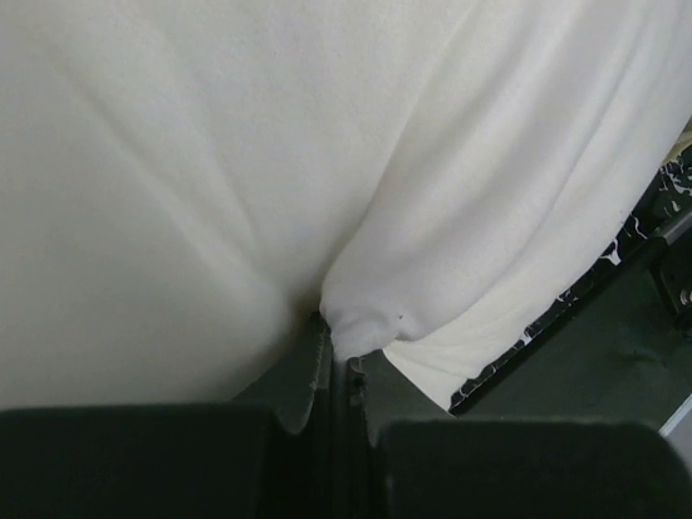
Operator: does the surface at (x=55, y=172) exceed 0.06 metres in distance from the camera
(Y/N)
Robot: Y.
